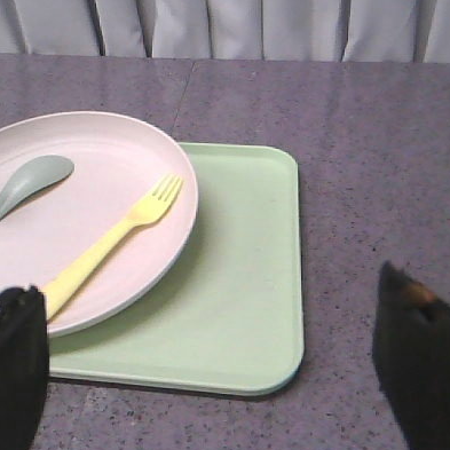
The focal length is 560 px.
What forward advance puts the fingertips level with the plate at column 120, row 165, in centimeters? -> approximately 38 centimeters
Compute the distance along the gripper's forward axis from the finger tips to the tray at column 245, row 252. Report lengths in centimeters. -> approximately 28 centimeters
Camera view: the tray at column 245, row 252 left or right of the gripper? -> right
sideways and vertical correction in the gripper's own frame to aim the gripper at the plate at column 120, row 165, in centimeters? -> left 7 centimeters and down 10 centimeters
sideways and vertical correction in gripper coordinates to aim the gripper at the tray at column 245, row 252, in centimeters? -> right 3 centimeters and down 14 centimeters
